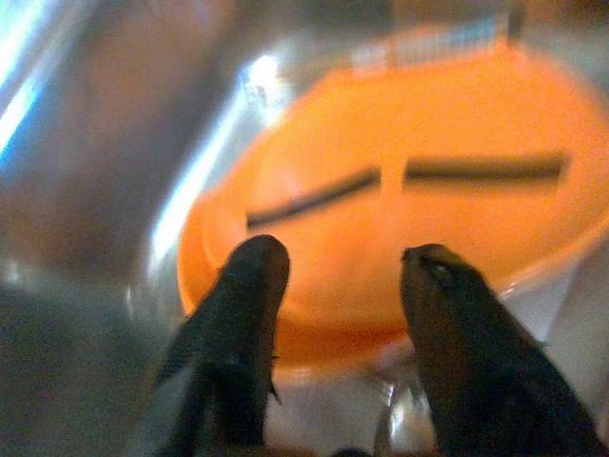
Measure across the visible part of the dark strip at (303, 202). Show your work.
True size ≈ 9.3 cm
Opposite edges: (247, 224), (380, 174)
Size in pixels = √((380 − 247)² + (224 − 174)²) = 142 px
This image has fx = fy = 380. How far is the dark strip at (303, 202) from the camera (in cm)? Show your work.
Distance = focal length × true size / size in pixels = 380 × 9.3 / 142 = 24.9 cm
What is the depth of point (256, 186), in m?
0.276
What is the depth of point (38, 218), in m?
0.262
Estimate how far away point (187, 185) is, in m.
0.338
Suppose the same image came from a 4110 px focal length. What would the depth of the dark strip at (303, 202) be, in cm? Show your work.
Distance = focal length × true size / size in pixels = 4110 × 9.3 / 142 = 269.2 cm
